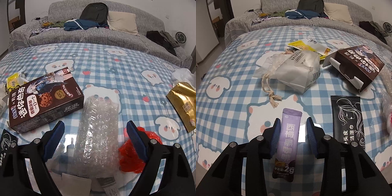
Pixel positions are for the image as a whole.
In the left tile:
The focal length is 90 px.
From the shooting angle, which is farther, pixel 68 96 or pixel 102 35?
pixel 102 35

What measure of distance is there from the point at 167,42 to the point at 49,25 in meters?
1.679

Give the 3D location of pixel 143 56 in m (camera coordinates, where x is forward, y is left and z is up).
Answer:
(0.400, -0.233, 0.212)

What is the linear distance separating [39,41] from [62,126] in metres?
0.978

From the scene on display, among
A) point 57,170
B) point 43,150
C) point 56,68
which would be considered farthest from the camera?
point 56,68

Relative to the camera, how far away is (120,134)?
167mm

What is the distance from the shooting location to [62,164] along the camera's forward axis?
11.9cm

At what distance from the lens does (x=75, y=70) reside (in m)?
0.261

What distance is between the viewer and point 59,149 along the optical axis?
135mm

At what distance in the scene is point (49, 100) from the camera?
0.457 ft

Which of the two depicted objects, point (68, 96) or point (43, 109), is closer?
point (43, 109)

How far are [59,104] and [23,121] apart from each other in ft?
0.232

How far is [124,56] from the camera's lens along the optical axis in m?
0.357

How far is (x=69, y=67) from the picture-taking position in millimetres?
269

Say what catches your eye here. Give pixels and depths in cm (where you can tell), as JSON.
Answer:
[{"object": "brown cookie box", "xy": [46, 98], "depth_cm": 14.1}, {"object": "gold pouch", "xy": [186, 105]}, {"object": "blue-checked cloth", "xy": [131, 63], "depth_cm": 33.0}, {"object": "bubble-wrap bag", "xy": [98, 128], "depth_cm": 17.0}]

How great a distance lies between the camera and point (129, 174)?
0.389ft

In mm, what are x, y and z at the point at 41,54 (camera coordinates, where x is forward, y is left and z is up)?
(315, 246, 192)

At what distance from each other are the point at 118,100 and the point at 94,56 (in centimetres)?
20.4
